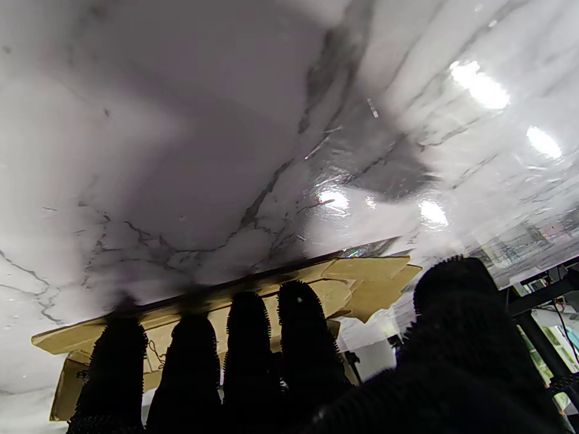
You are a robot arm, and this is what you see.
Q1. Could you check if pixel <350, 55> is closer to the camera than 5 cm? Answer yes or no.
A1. no

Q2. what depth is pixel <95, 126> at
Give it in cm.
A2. 5.9 cm

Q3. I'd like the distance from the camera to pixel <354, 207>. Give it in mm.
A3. 134 mm

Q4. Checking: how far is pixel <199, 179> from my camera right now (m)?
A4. 0.084 m

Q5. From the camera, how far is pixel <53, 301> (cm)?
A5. 10.9 cm

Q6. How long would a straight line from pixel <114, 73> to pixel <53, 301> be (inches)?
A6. 3.8 in

